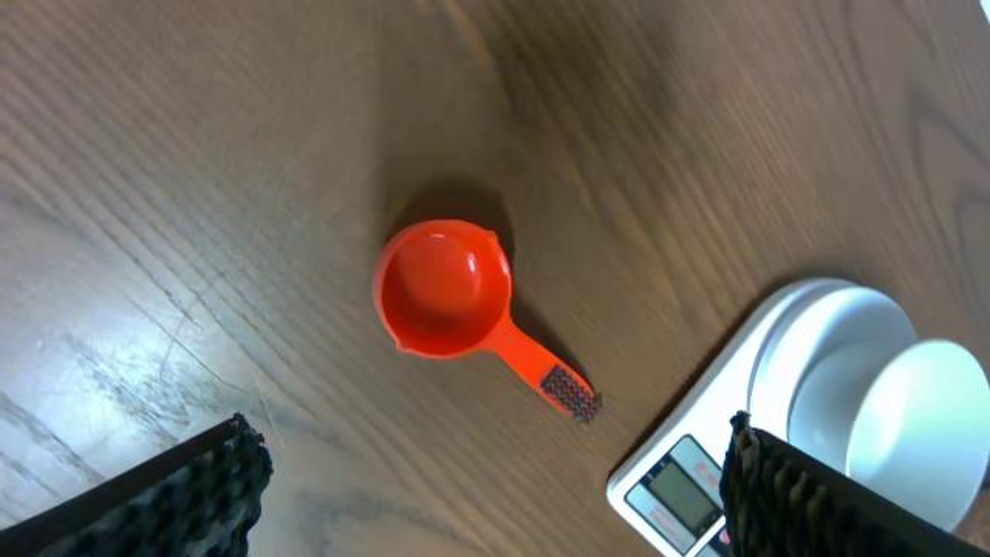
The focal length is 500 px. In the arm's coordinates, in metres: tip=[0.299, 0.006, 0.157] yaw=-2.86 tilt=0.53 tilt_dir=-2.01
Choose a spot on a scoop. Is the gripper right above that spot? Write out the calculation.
Scoop: pixel (441, 273)
Spot straight below the gripper: (385, 333)
Gap right in the picture: about 0.031 m
Gap up in the picture: about 0.027 m
Picture right, in the arm's axes = (cos(yaw), sin(yaw)) = (cos(-2.86), sin(-2.86)) = (-0.961, -0.278)
Picture up, in the arm's axes = (-sin(yaw), cos(yaw)) = (0.278, -0.961)
Move = gap right * picture right + gap up * picture up = 0.031 * (-0.961, -0.278) + 0.027 * (0.278, -0.961) = (-0.022, -0.035) m
Goal = tip + move = (0.299, 0.006) + (-0.022, -0.035) = (0.277, -0.029) m
Distance to move = sqrt((-0.022)^2 + (-0.035)^2) = 0.041 m
Lined up (within 0.02 m)? 0.041 >= 0.02, so no
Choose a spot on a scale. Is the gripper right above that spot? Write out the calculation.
Scale: pixel (820, 314)
Spot straight below the gripper: (385, 333)
Gap right in the picture: about 0.254 m
Gap up in the picture: about 0.001 m
Picture right, in the arm's axes = (cos(yaw), sin(yaw)) = (cos(-2.86), sin(-2.86)) = (-0.961, -0.278)
Picture up, in the arm's axes = (-sin(yaw), cos(yaw)) = (0.278, -0.961)
Move = gap right * picture right + gap up * picture up = 0.254 * (-0.961, -0.278) + 0.001 * (0.278, -0.961) = (-0.244, -0.072) m
Goal = tip + move = (0.299, 0.006) + (-0.244, -0.072) = (0.055, -0.066) m
Distance to move = sqrt((-0.244)^2 + (-0.072)^2) = 0.254 m
Lined up (within 0.02 m)? 0.254 >= 0.02, so no
